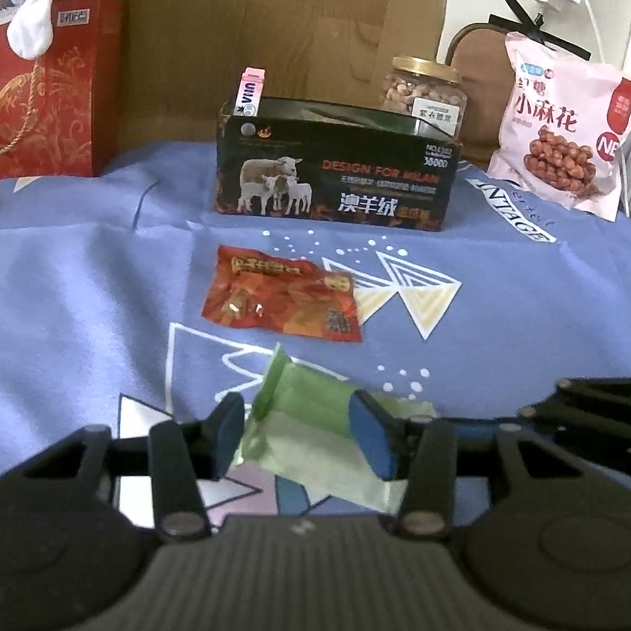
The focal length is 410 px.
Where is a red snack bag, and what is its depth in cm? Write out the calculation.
Pixel: (293, 297)
Opposite edges: (212, 283), (356, 306)
Size in the image = √((356 - 212)² + (306 - 283)²) = 146 px
Real size ≈ 8.8 cm
Distance = focal length × real size / size in the image = 410 × 8.8 / 146 = 24.7 cm
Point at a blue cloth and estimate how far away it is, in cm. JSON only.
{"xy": [60, 295], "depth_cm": 21.8}
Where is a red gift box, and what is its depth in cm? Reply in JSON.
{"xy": [12, 115], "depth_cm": 30.0}
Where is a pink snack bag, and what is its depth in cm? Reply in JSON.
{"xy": [572, 110], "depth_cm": 41.5}
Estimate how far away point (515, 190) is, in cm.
47.0
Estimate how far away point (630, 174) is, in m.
0.565
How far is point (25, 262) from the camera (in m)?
0.238
